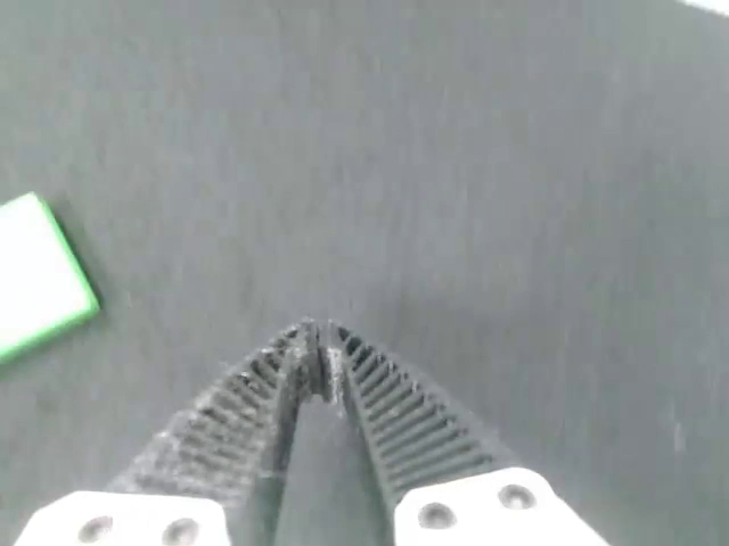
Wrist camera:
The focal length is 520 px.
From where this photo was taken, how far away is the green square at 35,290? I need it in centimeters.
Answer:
15.5
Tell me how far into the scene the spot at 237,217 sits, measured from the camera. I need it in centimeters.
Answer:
17.1
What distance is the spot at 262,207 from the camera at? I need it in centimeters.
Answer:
17.3
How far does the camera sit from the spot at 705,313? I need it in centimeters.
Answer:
18.2
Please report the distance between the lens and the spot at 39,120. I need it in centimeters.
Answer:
17.1
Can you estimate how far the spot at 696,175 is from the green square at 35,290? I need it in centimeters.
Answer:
23.0
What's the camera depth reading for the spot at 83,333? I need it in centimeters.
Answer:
15.9
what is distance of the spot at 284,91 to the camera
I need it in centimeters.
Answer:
18.2
